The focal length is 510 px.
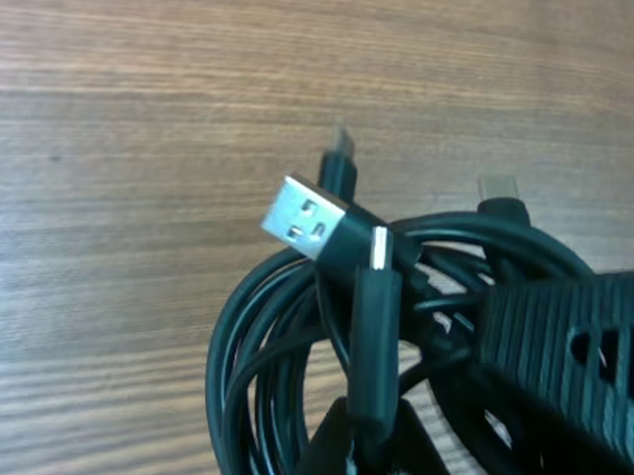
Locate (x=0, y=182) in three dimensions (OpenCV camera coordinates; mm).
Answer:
(-139, -24, 240)

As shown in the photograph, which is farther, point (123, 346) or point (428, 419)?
point (428, 419)

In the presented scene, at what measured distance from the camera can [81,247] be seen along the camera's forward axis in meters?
0.24

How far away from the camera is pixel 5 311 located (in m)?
0.23

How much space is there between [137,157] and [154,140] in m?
0.01

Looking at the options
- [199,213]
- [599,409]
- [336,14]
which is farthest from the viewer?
[336,14]

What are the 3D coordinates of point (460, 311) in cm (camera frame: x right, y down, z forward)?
(2.8, 1.4, 9.5)

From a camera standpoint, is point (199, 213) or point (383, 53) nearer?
point (199, 213)

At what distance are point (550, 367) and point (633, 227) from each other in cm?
31.4

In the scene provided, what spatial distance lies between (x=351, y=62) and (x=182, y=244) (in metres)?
0.14

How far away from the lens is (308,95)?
0.930ft

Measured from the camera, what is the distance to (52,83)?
252mm

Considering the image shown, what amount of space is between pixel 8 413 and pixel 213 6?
0.714 feet

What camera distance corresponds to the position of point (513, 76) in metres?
0.32

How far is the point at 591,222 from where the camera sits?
1.051 ft

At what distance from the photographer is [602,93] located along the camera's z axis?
1.119 ft

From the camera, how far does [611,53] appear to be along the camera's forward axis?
0.35 metres

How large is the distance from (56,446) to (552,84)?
351 millimetres

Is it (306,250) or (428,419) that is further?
(428,419)

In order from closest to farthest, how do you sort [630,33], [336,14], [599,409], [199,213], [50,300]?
1. [599,409]
2. [50,300]
3. [199,213]
4. [336,14]
5. [630,33]

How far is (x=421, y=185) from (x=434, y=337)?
0.676 ft

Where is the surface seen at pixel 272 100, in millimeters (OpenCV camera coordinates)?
(-23, -74, 278)

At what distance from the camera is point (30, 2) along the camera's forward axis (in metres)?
0.26
